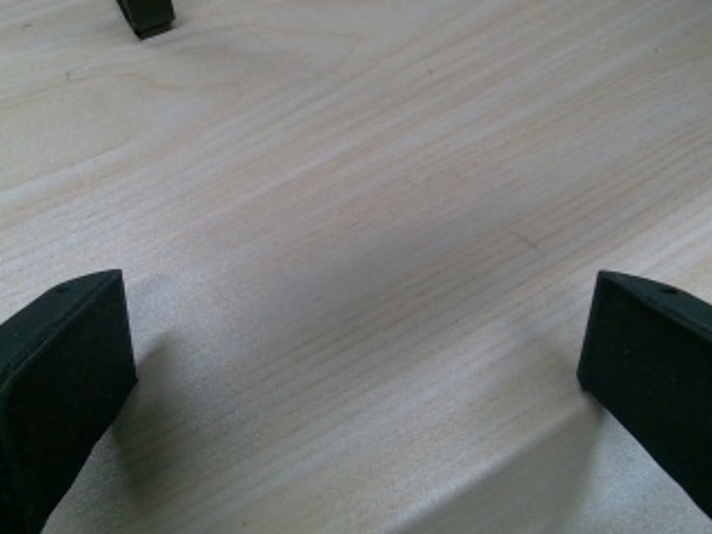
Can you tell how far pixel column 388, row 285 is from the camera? 0.109 meters
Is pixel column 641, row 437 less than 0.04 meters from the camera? no
